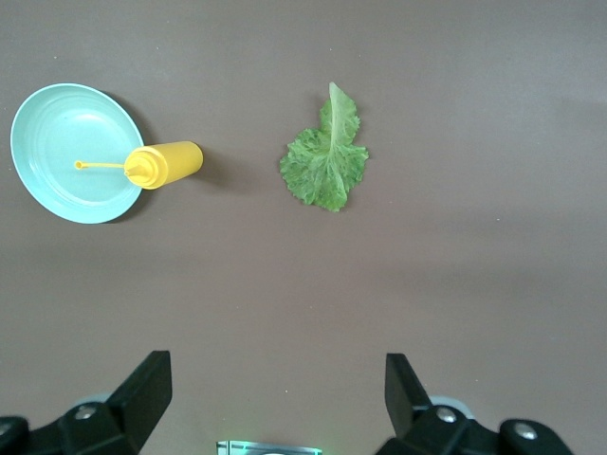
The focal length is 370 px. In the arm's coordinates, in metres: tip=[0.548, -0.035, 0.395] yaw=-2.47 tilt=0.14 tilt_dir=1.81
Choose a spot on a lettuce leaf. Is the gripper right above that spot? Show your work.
Lettuce leaf: at (326, 156)
Spot straight below the gripper: (311, 204)
Gap right in the picture: about 0.022 m
Gap up in the picture: about 0.072 m
Picture right, in the arm's axes = (cos(yaw), sin(yaw)) = (cos(-2.47), sin(-2.47)) = (-0.783, -0.622)
Picture up, in the arm's axes = (-sin(yaw), cos(yaw)) = (0.622, -0.783)
Move = gap right * picture right + gap up * picture up = 0.022 * (-0.783, -0.622) + 0.072 * (0.622, -0.783) = (0.028, -0.070) m
New position = tip + move = (0.548, -0.035) + (0.028, -0.070) = (0.576, -0.105) m
Distance to move = sqrt(0.028^2 + (-0.070)^2) = 0.075 m
Lined up (within 0.02 m)? 0.075 >= 0.02, so no
